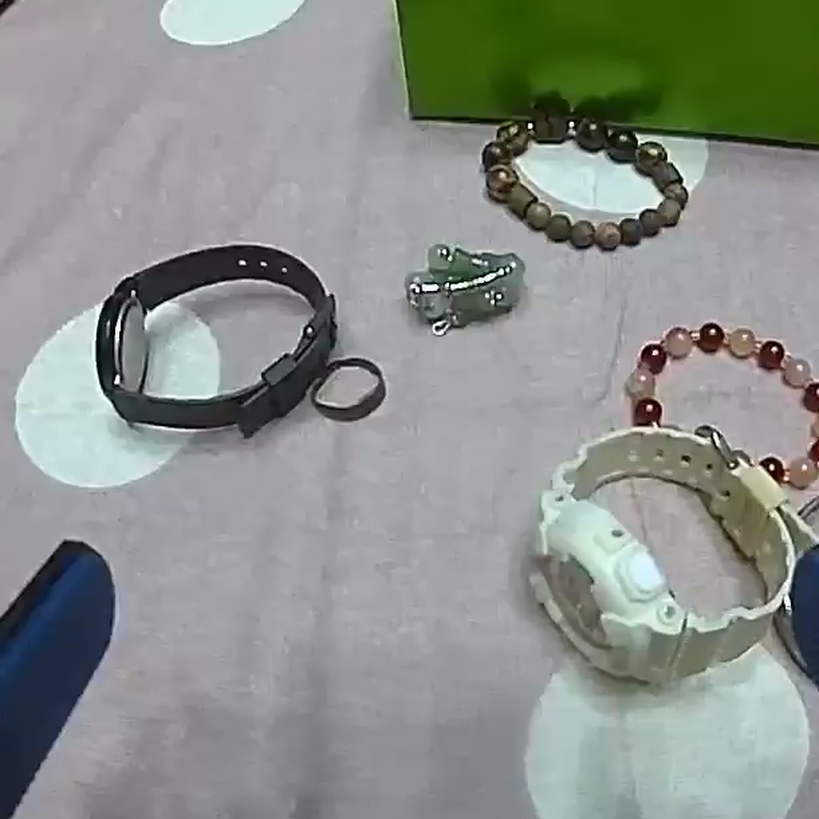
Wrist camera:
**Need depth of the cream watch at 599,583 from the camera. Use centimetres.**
16.6 cm

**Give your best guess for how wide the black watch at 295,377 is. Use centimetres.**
7.0 cm

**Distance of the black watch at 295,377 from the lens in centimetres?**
22.9 cm

